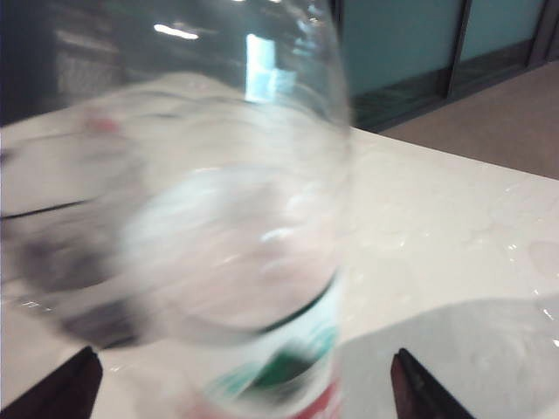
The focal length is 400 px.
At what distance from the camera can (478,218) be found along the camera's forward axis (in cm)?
32.3

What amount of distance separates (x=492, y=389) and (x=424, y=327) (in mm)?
47

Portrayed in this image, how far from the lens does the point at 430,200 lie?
346mm

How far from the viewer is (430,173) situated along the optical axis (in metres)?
0.383

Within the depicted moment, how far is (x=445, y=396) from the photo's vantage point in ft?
0.268

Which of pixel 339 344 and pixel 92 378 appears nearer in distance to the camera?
pixel 92 378

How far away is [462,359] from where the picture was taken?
0.223 meters

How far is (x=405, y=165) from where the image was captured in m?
0.397

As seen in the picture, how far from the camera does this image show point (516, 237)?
0.991ft

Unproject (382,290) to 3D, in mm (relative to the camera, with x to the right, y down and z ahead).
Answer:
(65, 55, 265)

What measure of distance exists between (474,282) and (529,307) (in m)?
0.034

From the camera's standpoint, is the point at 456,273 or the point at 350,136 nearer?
the point at 456,273

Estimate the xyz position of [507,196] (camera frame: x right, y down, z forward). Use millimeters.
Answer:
(194, -10, 346)

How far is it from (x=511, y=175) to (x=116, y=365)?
0.362 m

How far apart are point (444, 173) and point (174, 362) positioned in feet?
0.959

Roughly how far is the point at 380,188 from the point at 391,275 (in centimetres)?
11.2

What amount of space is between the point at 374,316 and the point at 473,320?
6.0 cm

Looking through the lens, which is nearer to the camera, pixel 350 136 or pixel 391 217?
pixel 391 217

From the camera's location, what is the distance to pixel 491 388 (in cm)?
20.9

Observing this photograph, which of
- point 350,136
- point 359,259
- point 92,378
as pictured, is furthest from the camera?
point 350,136

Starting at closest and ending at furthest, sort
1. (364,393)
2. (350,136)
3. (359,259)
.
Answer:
(364,393) < (359,259) < (350,136)

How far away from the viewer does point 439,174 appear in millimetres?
381

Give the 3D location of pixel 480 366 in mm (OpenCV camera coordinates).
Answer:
(108, 87, 219)
